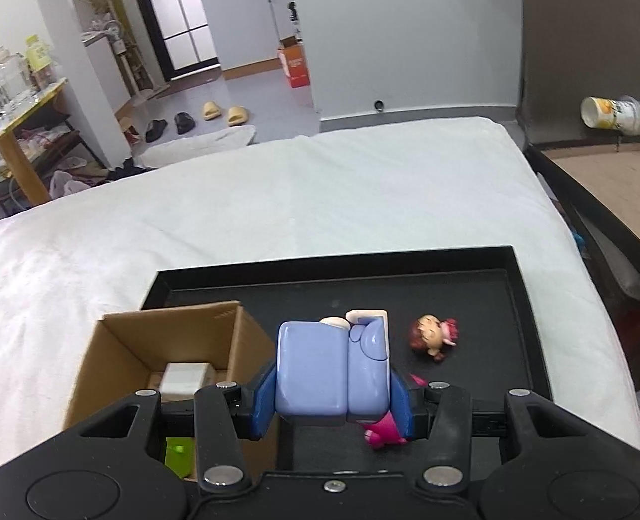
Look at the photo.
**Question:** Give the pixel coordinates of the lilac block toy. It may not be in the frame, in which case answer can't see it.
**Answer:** column 331, row 374

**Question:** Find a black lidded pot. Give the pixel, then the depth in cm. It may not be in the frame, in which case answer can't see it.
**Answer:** can't see it

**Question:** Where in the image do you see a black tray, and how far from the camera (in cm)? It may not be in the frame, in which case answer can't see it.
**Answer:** column 522, row 309, 28.7 cm

